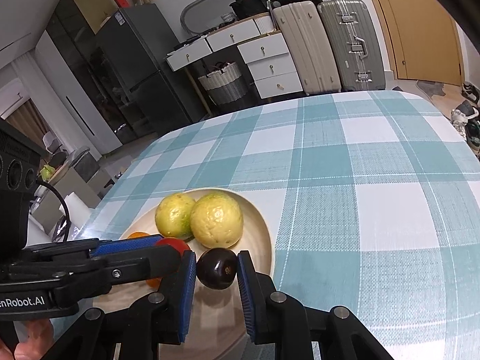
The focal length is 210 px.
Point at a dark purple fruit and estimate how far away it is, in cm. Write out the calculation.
Location: (215, 267)
Edges: (214, 289), (218, 248)
Size in the image = √((218 − 214)² + (289 − 248)²) = 41 px
Actual size ≈ 2.4 cm
Depth = focal length × actual size ÷ size in the image = 210 × 2.4 ÷ 41 = 12.3 cm
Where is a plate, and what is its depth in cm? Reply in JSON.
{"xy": [218, 326], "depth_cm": 14.3}
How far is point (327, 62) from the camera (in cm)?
102.6
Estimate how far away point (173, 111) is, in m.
1.863
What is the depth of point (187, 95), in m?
1.795
